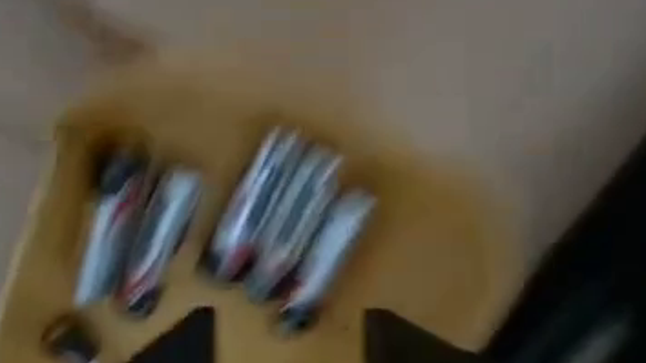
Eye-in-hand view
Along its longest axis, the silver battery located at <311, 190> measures 54 millimeters.
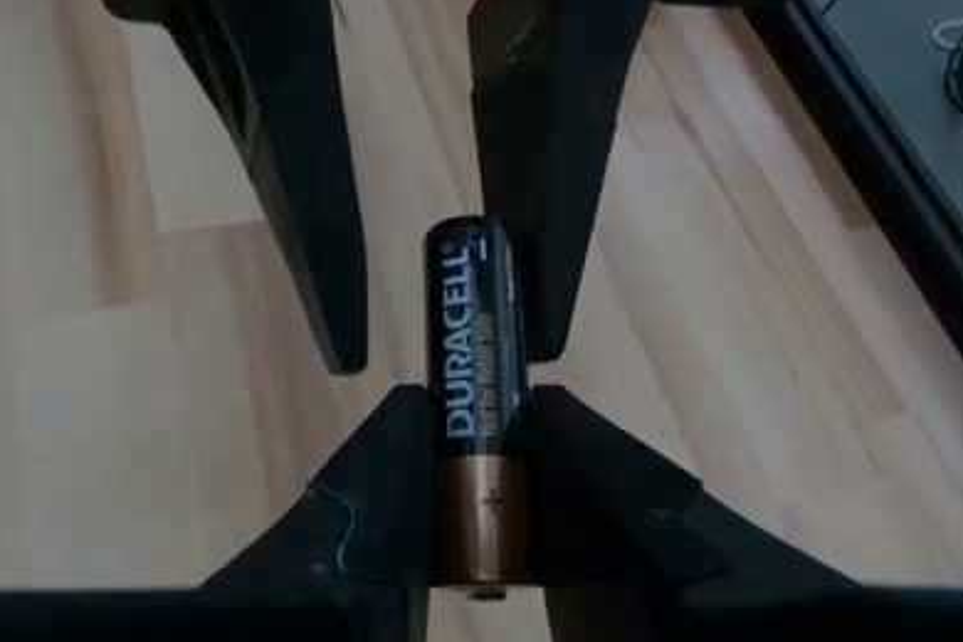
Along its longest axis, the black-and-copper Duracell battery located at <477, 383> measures 48 millimeters.
